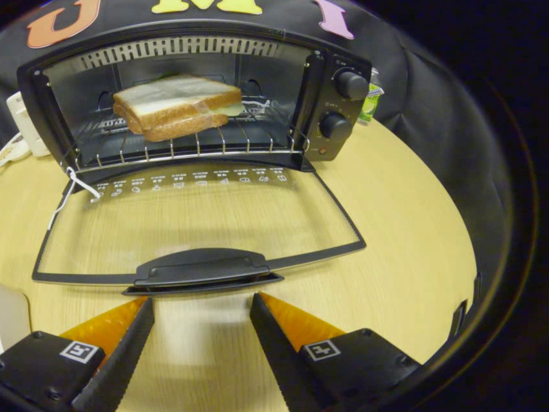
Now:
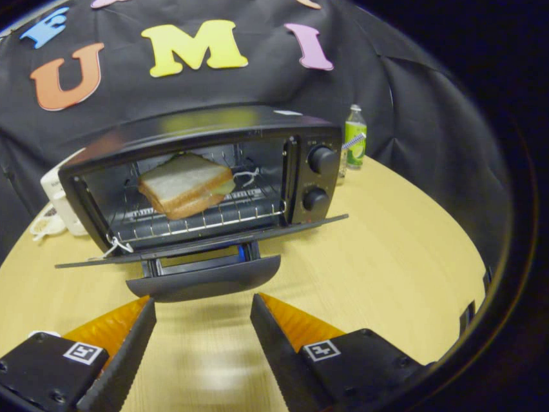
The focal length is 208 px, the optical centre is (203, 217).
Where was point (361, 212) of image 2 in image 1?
[370, 164]
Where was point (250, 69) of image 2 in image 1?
[264, 18]
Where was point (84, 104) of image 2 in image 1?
[75, 33]
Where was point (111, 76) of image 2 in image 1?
[108, 14]
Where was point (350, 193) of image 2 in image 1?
[355, 146]
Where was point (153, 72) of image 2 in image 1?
[155, 9]
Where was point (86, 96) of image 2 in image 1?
[78, 26]
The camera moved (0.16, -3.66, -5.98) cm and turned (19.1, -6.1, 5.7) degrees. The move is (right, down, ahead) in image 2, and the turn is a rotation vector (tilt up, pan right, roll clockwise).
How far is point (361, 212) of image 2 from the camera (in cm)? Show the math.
Match in image 1: (370, 164)
Lens distortion: too large to triangulate
Depth by eye ~ 30.2 cm
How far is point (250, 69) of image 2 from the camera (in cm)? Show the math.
Match in image 1: (264, 18)
Lens distortion: too large to triangulate
Depth by eye ~ 53.9 cm
